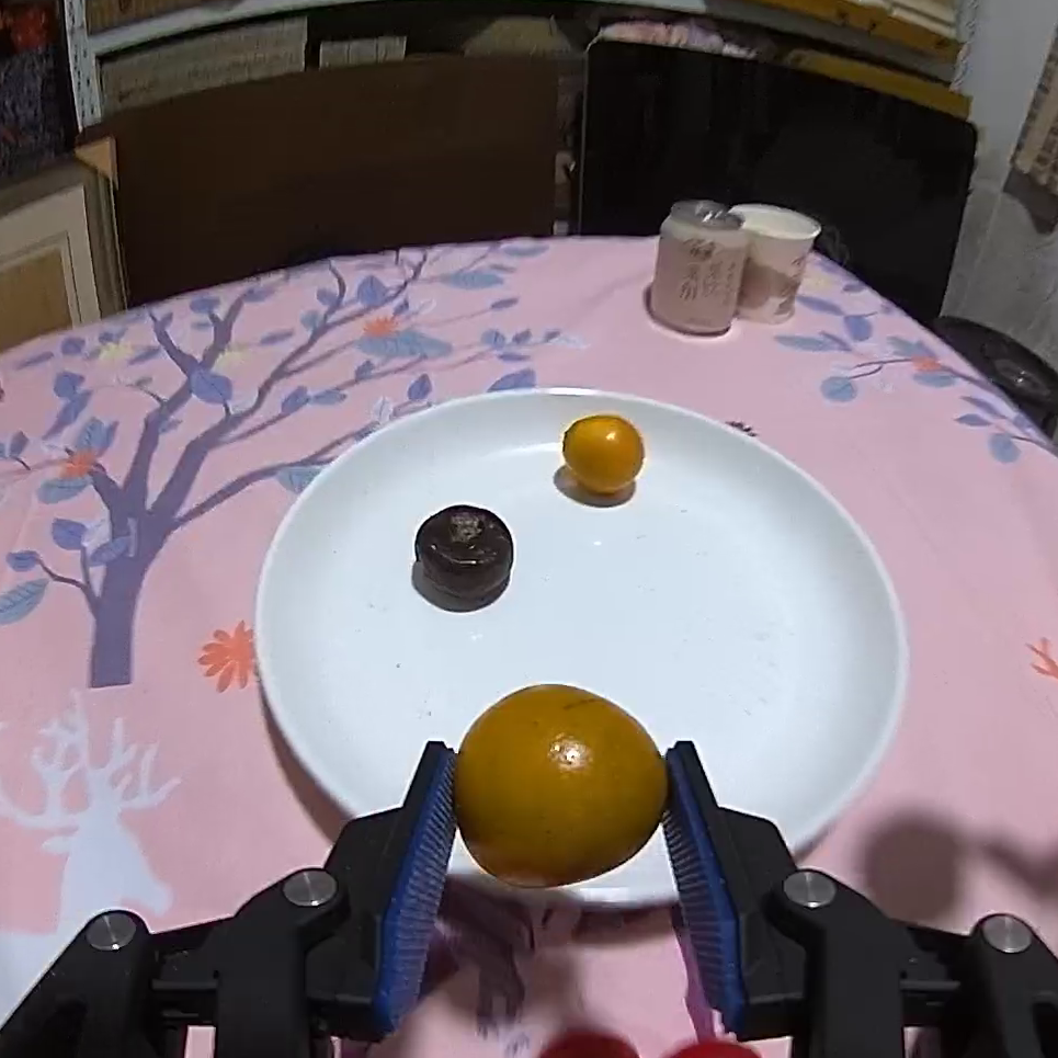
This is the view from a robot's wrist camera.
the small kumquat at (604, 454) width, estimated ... 3.7 cm
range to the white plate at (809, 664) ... 26.5 cm
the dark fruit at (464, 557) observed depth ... 26.4 cm
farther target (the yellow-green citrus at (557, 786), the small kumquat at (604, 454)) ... The small kumquat
